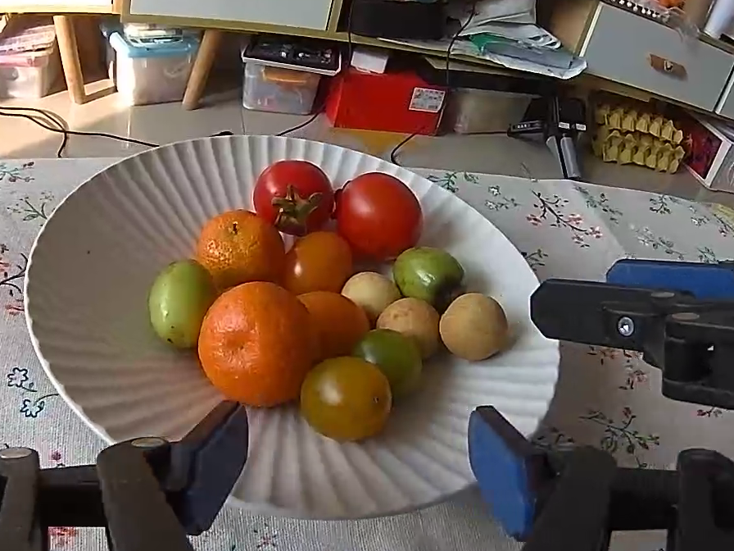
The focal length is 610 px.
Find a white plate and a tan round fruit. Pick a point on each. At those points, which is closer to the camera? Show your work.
White plate: pixel (137, 216), depth ~ 25.3 cm
Tan round fruit: pixel (473, 324), depth ~ 22.5 cm
Depths: 22.5 < 25.3
Closer: tan round fruit
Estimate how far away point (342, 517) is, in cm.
15.5
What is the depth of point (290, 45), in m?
1.07
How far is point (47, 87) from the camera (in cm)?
102.3
